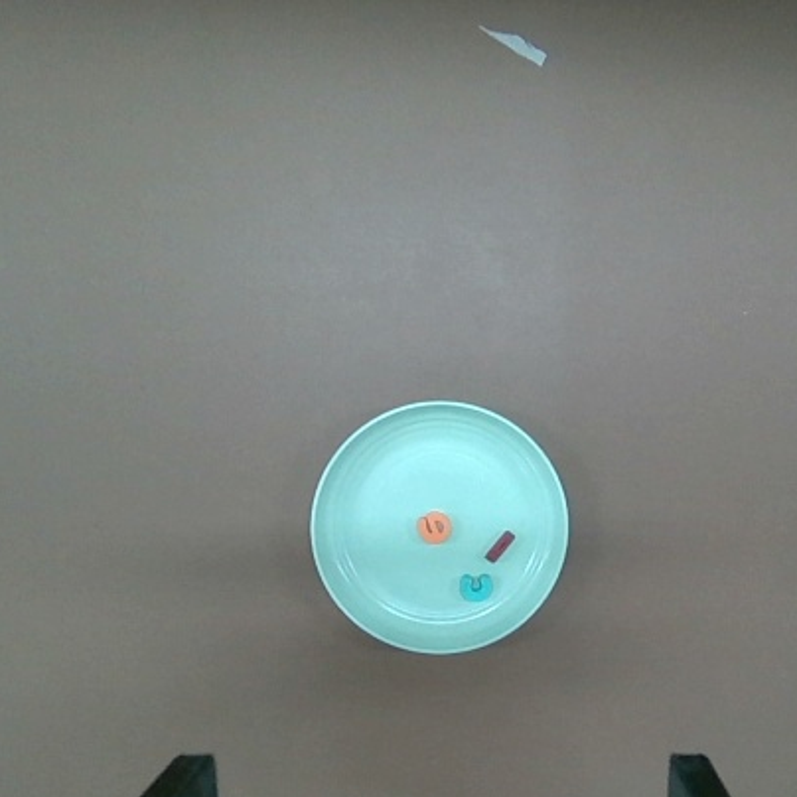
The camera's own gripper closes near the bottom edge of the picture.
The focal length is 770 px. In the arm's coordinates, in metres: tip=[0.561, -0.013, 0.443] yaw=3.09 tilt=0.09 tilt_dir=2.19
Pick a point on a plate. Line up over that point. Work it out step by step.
Plate: pixel (440, 527)
Where the gripper would land: (448, 471)
Offset right in the image ≈ -0.008 m
Offset up in the image ≈ -0.045 m
Image right, in the arm's axes = (cos(yaw), sin(yaw)) = (cos(3.09), sin(3.09)) = (-0.999, 0.052)
Image up, in the arm's axes = (-sin(yaw), cos(yaw)) = (-0.052, -0.999)
Move = offset right * image right + offset up * image up = -0.008 * (-0.999, 0.052) + (-0.045) * (-0.052, -0.999) = (0.010, 0.045) m
Goal = tip + move = (0.561, -0.013) + (0.010, 0.045) = (0.571, 0.032) m
Distance to move = sqrt(0.010^2 + 0.045^2) = 0.046 m
Lined up before moving (within 0.02 m)? 0.046 >= 0.02, so no
